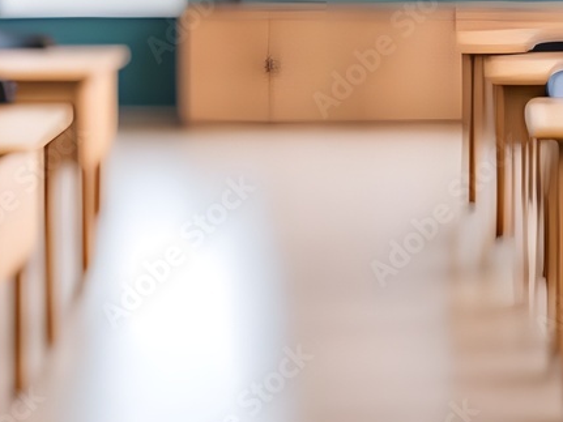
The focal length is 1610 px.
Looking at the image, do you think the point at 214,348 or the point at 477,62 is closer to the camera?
the point at 214,348

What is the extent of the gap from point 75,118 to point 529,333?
6.61 ft

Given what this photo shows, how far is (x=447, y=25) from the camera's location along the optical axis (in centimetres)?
1083

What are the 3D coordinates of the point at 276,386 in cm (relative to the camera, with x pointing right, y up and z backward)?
(-1, -41, -372)

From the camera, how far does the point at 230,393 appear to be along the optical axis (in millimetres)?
3643

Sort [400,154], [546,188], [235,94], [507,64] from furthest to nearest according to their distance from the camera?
1. [235,94]
2. [400,154]
3. [507,64]
4. [546,188]

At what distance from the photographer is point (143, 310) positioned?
15.1 feet

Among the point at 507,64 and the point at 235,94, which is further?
the point at 235,94

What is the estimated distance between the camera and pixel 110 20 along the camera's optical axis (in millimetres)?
11259

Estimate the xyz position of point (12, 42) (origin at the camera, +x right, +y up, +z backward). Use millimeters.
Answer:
(-1352, 846, -8123)

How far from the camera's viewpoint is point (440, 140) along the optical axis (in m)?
9.65

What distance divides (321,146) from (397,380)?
18.3 ft

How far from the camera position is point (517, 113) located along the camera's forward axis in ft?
18.0

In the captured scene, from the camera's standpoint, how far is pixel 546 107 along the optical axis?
3863 mm

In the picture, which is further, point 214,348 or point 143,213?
point 143,213

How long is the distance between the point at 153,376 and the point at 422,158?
196 inches

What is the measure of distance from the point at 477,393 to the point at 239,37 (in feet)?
24.4

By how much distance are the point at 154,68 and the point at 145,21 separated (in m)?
0.34

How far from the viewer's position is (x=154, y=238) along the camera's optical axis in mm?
5911

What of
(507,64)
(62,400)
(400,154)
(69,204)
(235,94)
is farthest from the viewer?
(235,94)

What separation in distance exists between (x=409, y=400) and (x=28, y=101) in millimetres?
2466

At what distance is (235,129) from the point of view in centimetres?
1057

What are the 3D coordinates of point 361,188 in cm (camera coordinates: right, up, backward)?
(36, 10, -734)
